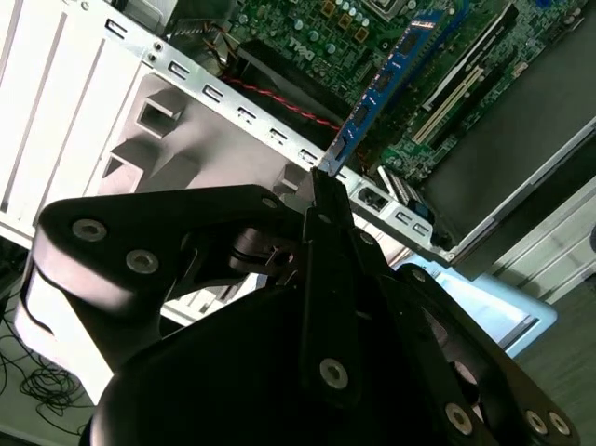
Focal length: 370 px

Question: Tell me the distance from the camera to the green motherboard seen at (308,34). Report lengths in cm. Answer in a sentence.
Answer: That's 33.1 cm.

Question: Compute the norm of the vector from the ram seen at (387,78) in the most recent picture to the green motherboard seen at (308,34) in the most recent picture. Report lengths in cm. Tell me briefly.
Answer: Straight line: 20.0 cm.

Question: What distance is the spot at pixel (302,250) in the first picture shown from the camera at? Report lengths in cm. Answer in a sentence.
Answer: That's 10.1 cm.

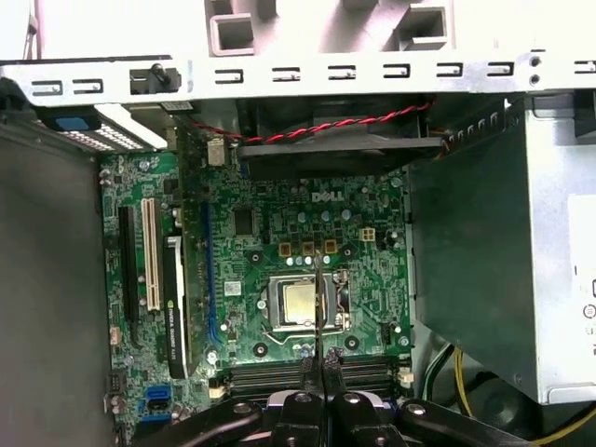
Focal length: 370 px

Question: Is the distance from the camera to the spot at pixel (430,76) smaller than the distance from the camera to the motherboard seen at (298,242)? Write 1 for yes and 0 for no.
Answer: 1

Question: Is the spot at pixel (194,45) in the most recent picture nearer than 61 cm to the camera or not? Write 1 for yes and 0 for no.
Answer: 1

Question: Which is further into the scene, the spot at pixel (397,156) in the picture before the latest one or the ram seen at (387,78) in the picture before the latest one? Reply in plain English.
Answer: The spot at pixel (397,156) in the picture before the latest one, I'd say.

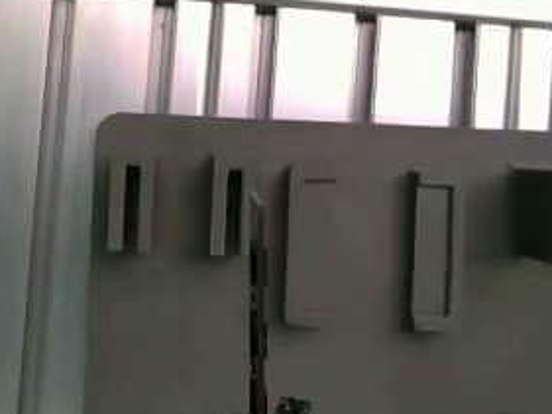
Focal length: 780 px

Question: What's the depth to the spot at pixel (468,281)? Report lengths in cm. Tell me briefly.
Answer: Maybe 30.7 cm.

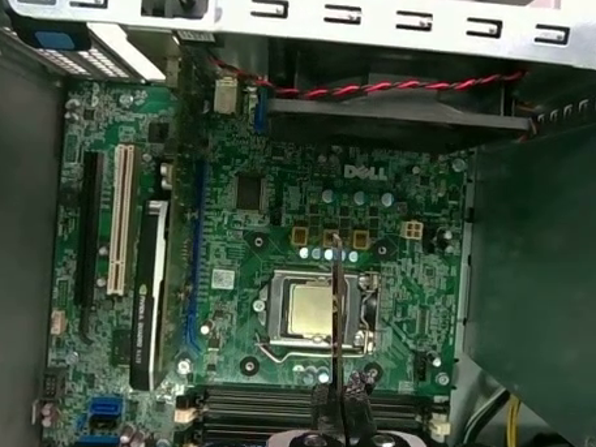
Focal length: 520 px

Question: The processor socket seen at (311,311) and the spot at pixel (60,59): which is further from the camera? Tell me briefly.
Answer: The processor socket seen at (311,311), by depth.

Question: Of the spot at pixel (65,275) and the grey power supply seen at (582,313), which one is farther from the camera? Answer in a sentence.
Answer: I'd go with the spot at pixel (65,275).

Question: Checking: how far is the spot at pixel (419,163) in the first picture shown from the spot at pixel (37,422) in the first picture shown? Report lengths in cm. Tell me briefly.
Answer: Estimated: 223.6 cm.

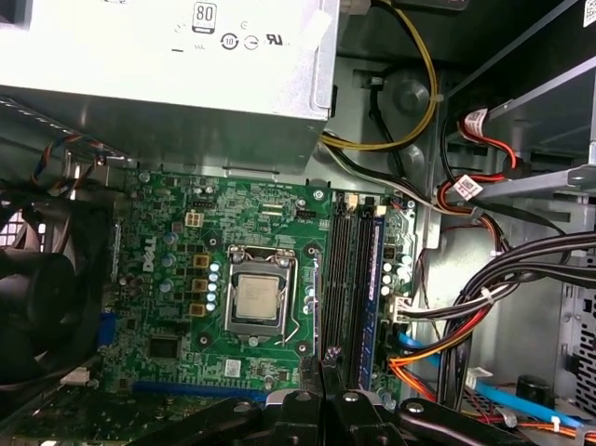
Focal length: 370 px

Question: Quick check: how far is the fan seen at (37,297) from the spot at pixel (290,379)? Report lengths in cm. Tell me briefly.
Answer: Close to 18.1 cm.

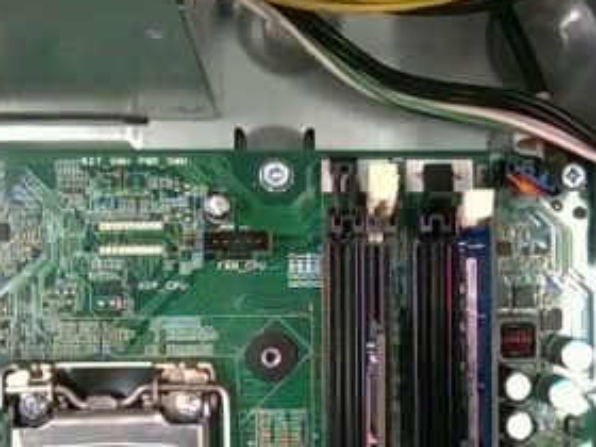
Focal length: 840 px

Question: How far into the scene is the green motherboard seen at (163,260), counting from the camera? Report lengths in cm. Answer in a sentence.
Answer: It's 20.2 cm away.

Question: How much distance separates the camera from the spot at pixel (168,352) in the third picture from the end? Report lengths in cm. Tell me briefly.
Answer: Roughly 25.6 cm.

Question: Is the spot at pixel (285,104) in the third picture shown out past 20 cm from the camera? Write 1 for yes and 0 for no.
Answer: 1

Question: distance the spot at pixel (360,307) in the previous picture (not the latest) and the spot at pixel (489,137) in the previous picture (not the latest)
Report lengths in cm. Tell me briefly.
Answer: roughly 15.2 cm

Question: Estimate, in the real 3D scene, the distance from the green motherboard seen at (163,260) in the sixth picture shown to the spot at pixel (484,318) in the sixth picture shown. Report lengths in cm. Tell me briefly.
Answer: approx 7.6 cm

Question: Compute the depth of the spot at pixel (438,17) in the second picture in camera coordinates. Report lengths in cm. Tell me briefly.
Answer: Approximately 28.0 cm.

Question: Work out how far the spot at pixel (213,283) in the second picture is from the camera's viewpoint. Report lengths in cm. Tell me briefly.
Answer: Close to 29.2 cm.

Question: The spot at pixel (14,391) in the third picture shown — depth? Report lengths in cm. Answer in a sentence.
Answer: The depth is 29.9 cm.

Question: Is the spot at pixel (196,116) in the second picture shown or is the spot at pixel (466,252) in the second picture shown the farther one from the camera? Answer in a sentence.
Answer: The spot at pixel (466,252) in the second picture shown is further.

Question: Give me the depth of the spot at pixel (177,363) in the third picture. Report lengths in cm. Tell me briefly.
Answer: Looks like 29.9 cm.

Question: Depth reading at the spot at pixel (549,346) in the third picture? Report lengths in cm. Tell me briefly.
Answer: 31.2 cm, roughly.

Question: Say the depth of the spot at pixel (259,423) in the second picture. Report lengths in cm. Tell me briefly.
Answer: Looks like 10.3 cm.

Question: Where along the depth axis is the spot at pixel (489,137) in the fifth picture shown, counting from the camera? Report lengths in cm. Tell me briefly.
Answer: Looks like 24.6 cm.

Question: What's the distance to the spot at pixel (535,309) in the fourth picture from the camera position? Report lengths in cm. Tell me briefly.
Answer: Roughly 23.9 cm from the viewpoint.

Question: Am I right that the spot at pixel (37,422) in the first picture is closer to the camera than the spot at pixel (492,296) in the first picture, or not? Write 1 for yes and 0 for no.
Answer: 0

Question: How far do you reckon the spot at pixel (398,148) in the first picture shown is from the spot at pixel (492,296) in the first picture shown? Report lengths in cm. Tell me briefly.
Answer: About 22.4 cm.

